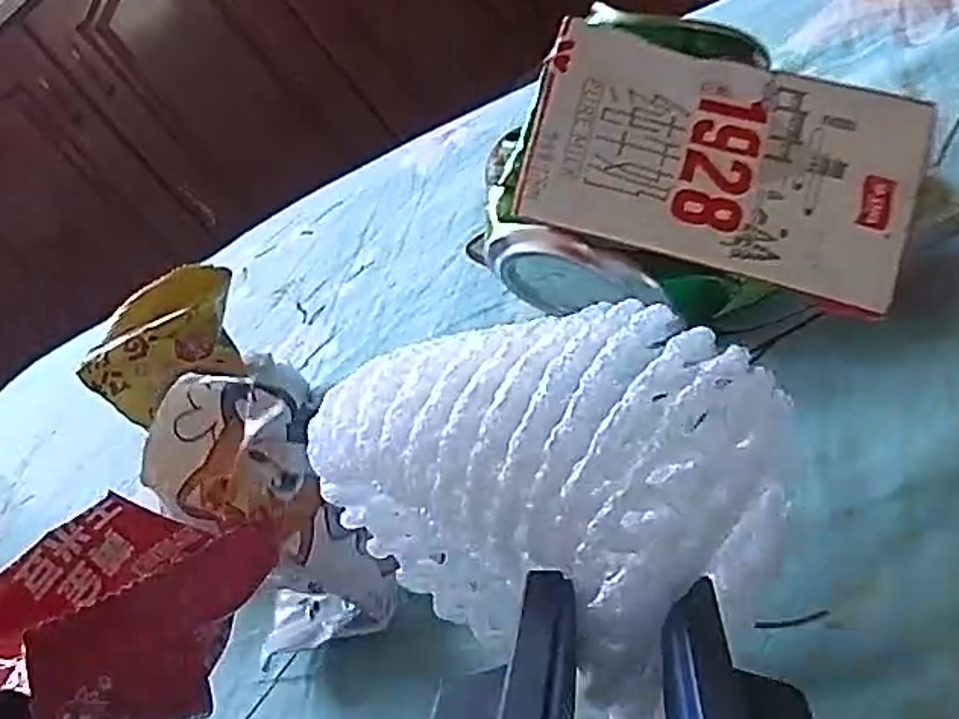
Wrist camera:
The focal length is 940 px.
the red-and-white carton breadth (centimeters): 4.6
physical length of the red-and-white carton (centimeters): 8.5
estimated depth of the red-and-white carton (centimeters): 19.7
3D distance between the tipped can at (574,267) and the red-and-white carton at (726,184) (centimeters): 4.5
